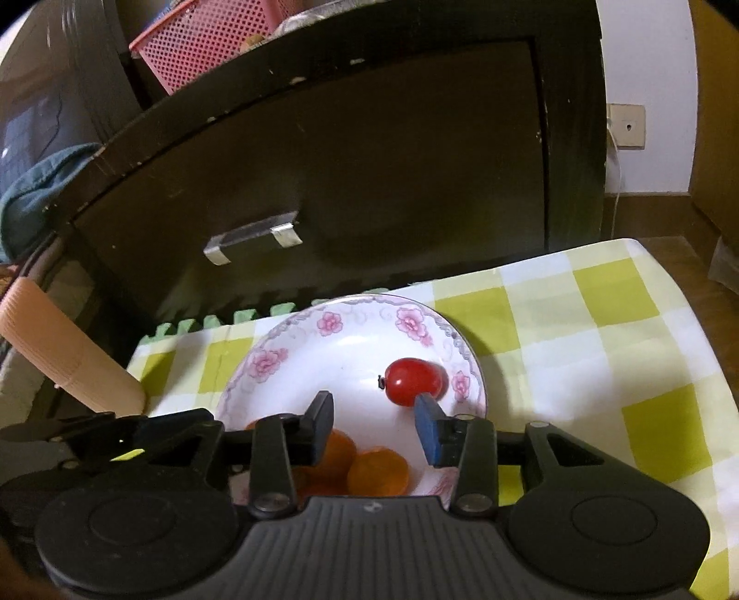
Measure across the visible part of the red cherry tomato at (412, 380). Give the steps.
True span ≈ 4.1 cm
Edge pixels: (383, 389), (445, 371)
Span in pixels = √((445 − 383)² + (389 − 371)²) = 65 px
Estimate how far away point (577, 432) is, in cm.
16.8
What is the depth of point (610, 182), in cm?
53.4
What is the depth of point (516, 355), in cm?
21.2
